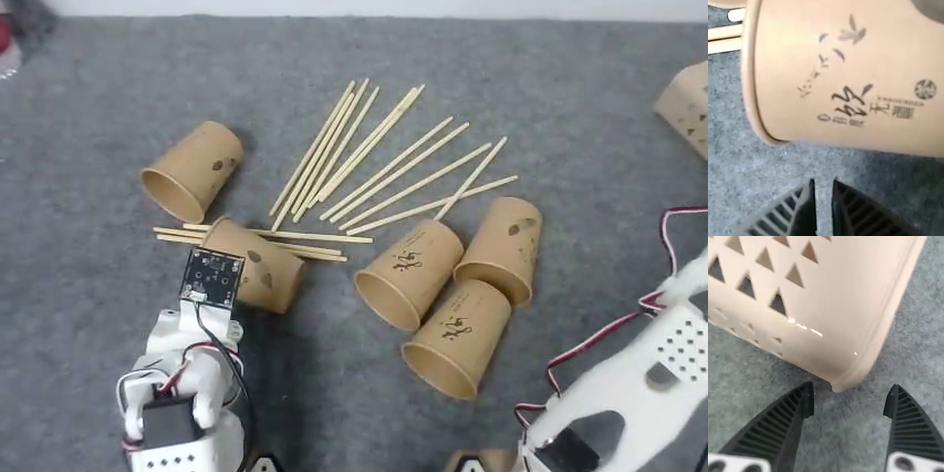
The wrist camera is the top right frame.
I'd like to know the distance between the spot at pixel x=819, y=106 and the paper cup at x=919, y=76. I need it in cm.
They're about 2.6cm apart.
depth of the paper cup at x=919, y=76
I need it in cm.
Roughly 9.1cm from the viewpoint.
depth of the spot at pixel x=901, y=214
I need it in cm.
The camera is 14.0cm from the spot at pixel x=901, y=214.
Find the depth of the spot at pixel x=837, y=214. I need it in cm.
About 11.5cm from the camera.
